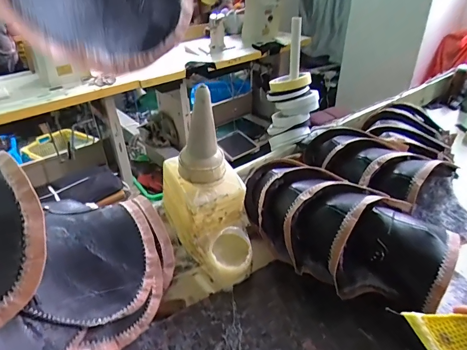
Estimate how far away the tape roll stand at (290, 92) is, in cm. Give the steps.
Edges: (292, 17), (296, 144)
Physical span ~ 29.0 cm
Apparent span = sqrt((296 - 292)**2 + (144 - 17)**2) = 127 px
Focal length ~ 330 px
Distance from the camera = focal length * physical span / apparent span = 330 * 29.0 / 127 = 75.4 cm
